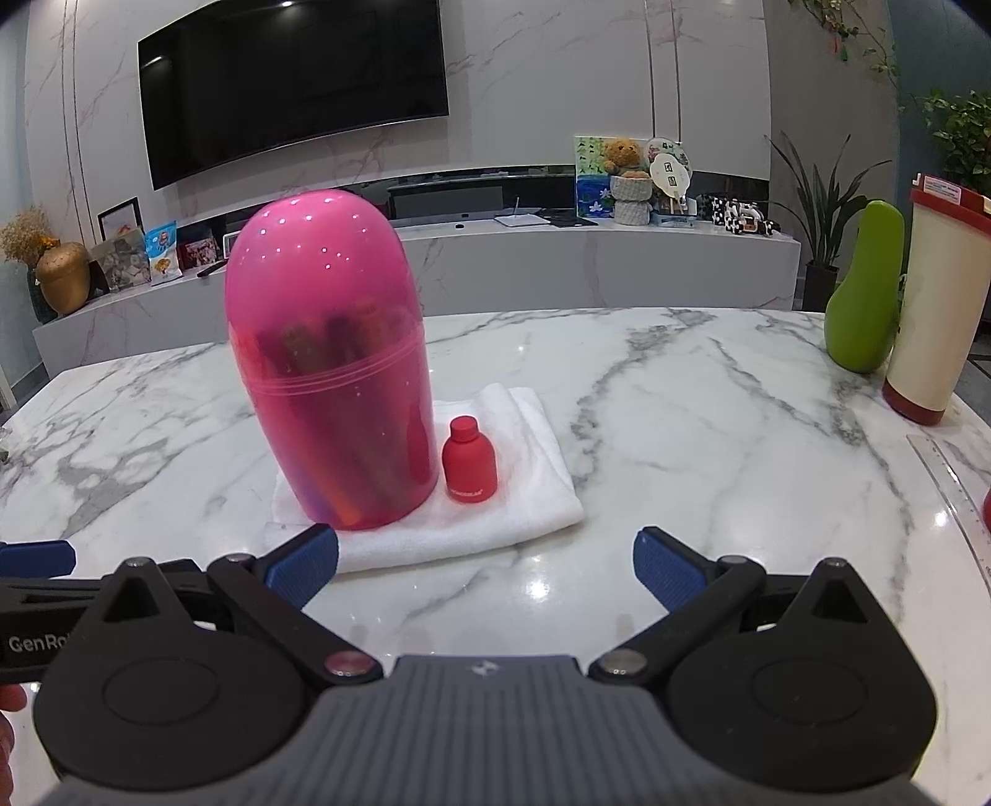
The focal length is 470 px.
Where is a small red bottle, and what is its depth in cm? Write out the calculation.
Location: (469, 460)
Endpoints: (462, 414), (475, 503)
Span in pixels = √((475 - 462)² + (503 - 414)²) = 90 px
Actual span ≈ 4.4 cm
Depth = focal length · actual span / span in pixels = 470 · 4.4 / 90 = 23.0 cm
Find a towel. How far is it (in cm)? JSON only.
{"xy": [495, 521], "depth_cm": 21.3}
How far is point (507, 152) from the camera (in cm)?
140.1
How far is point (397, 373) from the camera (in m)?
0.188
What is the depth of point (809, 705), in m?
0.040
